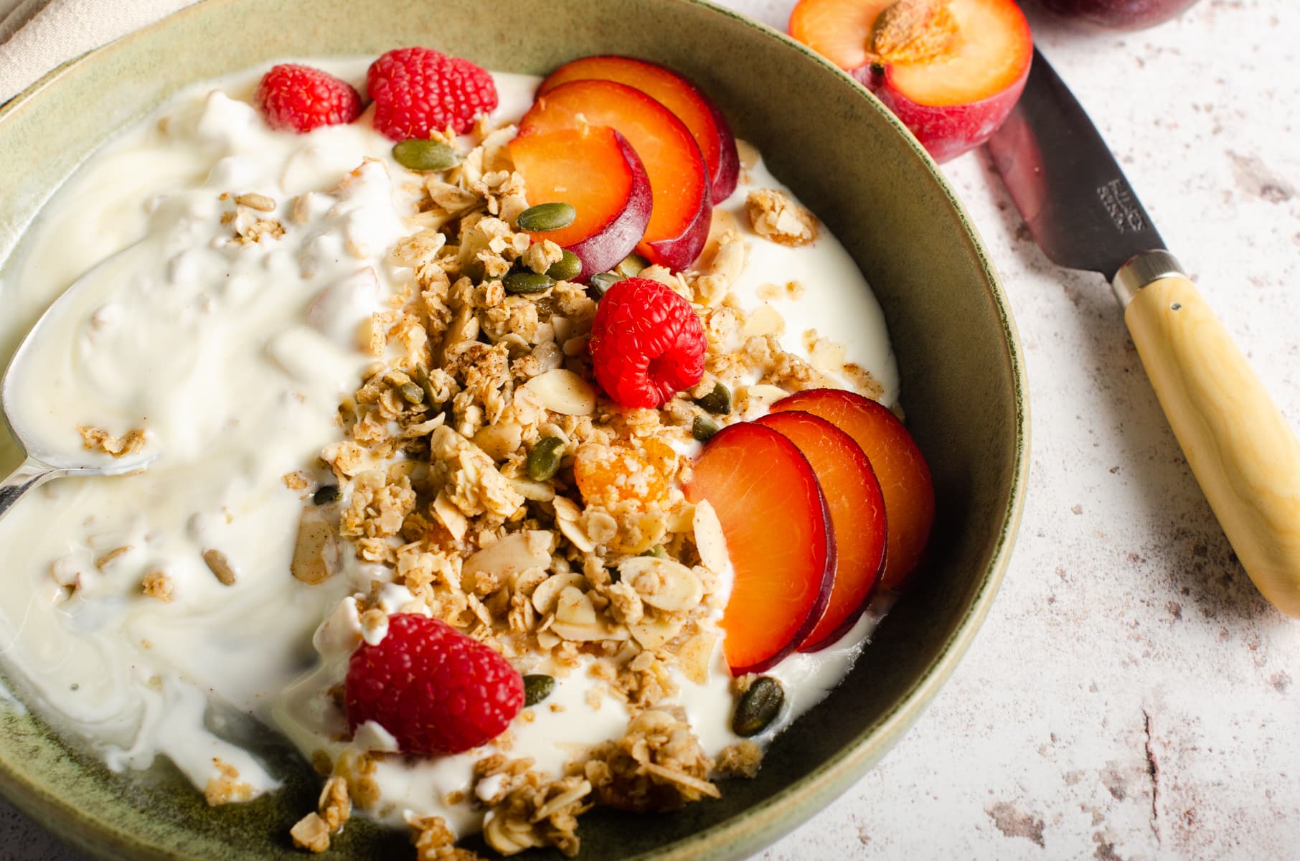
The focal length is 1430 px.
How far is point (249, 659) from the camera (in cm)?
22.3
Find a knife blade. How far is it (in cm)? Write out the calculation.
Position in the image: (1069, 181)
Edges: (1035, 48), (1118, 270)
Apparent size = sqrt((1118 - 1035)**2 + (270 - 48)**2) = 237 px
Actual size ~ 4.8 cm
Distance from the camera = focal length * actual size / apparent size = 1430 * 4.8 / 237 = 29.0 cm
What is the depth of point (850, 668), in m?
0.233
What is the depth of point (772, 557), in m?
0.229
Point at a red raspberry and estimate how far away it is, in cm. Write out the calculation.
Position in the image: (432, 687)
Edges: (347, 670), (523, 705)
Apparent size = sqrt((523 - 347)**2 + (705 - 670)**2) = 179 px
Actual size ~ 2.6 cm
Distance from the camera = focal length * actual size / apparent size = 1430 * 2.6 / 179 = 20.8 cm
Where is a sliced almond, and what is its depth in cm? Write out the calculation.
Position in the image: (663, 582)
Edges: (619, 565), (702, 598)
Apparent size = sqrt((702 - 619)**2 + (598 - 565)**2) = 89 px
Actual size ~ 1.4 cm
Distance from the camera = focal length * actual size / apparent size = 1430 * 1.4 / 89 = 22.5 cm
